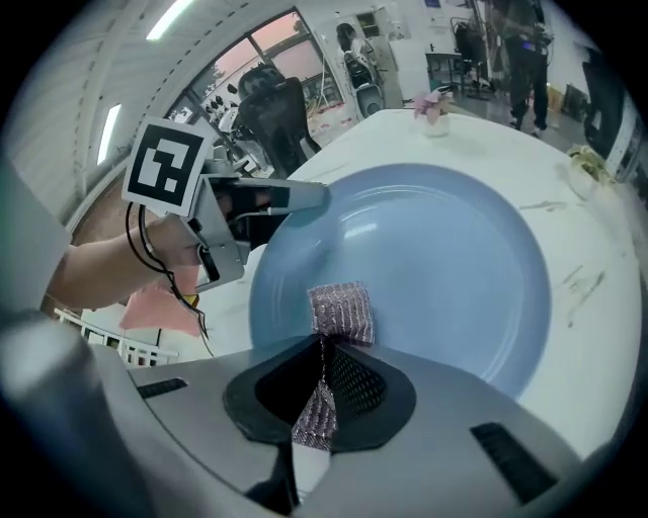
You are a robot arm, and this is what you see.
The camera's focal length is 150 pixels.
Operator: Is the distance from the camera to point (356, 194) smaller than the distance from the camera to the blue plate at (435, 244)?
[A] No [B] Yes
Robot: [A] No
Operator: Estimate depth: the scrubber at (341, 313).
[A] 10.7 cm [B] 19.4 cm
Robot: [A] 10.7 cm
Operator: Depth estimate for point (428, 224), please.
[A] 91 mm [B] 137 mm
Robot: [B] 137 mm
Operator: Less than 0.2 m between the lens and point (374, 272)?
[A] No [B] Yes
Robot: [B] Yes
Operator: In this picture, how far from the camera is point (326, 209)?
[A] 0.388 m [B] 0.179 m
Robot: [B] 0.179 m
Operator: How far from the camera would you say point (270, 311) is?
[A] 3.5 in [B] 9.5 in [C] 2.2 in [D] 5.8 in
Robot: [D] 5.8 in
